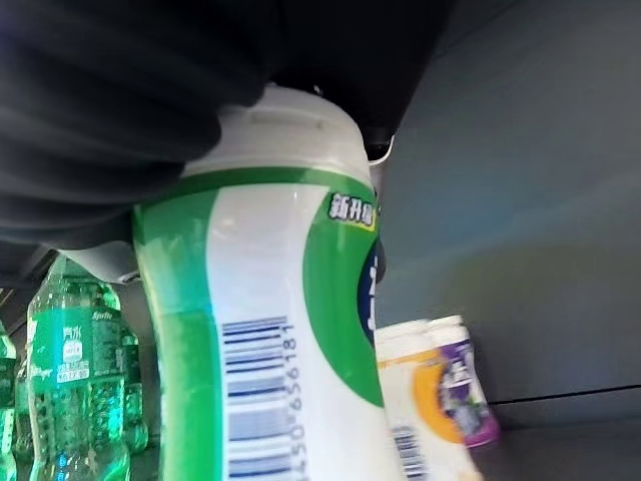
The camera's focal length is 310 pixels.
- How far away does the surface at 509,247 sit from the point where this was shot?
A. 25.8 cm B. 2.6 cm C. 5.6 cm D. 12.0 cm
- A. 25.8 cm
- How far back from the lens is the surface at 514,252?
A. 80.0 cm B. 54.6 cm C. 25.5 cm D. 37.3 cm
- C. 25.5 cm
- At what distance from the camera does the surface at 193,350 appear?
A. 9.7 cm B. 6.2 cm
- B. 6.2 cm
